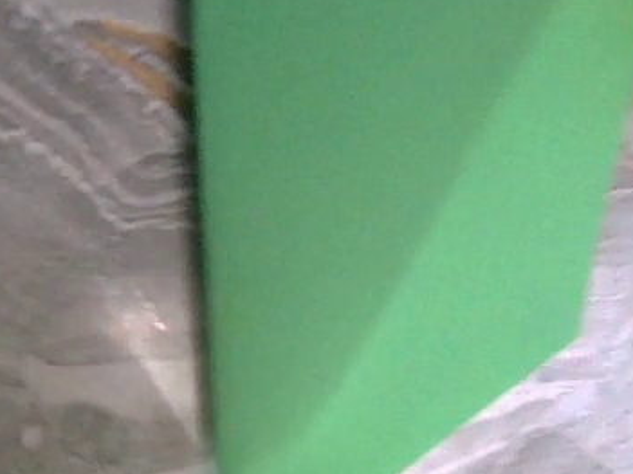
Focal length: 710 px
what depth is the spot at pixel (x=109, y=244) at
6.8 cm.

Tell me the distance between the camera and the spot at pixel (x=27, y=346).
6.4 cm.

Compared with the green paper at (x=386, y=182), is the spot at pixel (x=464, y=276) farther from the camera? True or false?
True.

